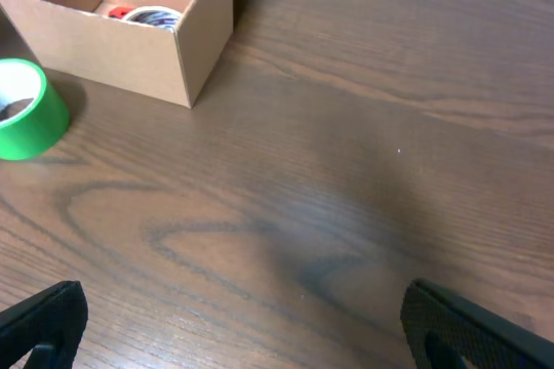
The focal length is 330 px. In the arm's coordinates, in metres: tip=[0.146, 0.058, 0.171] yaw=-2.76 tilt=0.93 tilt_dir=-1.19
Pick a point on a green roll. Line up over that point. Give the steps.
Green roll: pixel (9, 81)
Spot straight below the gripper: (243, 343)
Error right in the image ≈ -0.242 m
Error up in the image ≈ 0.240 m
Image right, in the arm's axes = (cos(yaw), sin(yaw)) = (cos(-2.76), sin(-2.76)) = (-0.928, -0.372)
Image up, in the arm's axes = (-sin(yaw), cos(yaw)) = (0.372, -0.928)
Move = error right × image right + error up × image up = -0.242 × (-0.928, -0.372) + 0.240 × (0.372, -0.928) = (0.314, -0.133) m
Target = tip + move = (0.146, 0.058) + (0.314, -0.133) = (0.460, -0.075) m
Distance to move = √(0.314² + (-0.133)²) = 0.341 m
Lined up before the move (within 0.02 m)? 0.341 ≥ 0.02, so no
